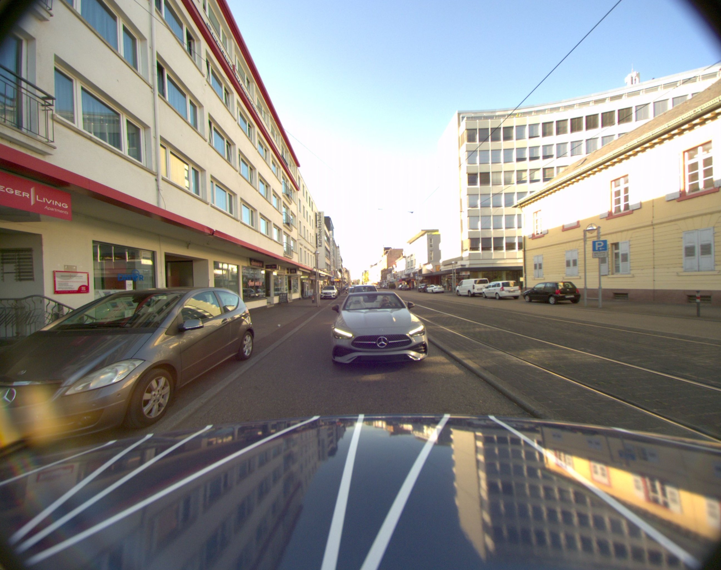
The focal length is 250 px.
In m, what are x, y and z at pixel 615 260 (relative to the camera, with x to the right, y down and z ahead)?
(16.33, -1.79, 16.32)

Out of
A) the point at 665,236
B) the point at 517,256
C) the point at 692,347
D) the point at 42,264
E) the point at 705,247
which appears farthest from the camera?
the point at 517,256

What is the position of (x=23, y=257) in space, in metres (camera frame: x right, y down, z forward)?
(-6.95, -0.62, 5.20)

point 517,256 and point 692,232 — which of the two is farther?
point 517,256

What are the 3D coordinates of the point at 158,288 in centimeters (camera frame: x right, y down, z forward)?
(-672, 1, 835)

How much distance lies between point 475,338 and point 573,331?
3.20m

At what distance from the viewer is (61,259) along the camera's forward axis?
221 inches

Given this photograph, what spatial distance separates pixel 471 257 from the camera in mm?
37287

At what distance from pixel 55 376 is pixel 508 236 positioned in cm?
4316

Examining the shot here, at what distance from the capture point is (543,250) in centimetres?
2224

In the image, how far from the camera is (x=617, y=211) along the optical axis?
16.4 m

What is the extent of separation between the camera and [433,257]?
2267 inches

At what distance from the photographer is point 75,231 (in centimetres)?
586

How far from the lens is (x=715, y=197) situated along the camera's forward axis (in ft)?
37.9

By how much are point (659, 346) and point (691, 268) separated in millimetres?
11747

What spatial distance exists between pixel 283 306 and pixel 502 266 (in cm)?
3211

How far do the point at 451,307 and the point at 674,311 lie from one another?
9.72m

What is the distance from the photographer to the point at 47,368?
256cm

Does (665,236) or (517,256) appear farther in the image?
(517,256)

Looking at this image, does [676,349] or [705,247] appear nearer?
[676,349]

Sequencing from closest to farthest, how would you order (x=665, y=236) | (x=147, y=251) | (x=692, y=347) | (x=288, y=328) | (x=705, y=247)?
(x=692, y=347) → (x=147, y=251) → (x=288, y=328) → (x=705, y=247) → (x=665, y=236)

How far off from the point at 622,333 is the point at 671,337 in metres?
1.11

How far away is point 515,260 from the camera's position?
3705cm
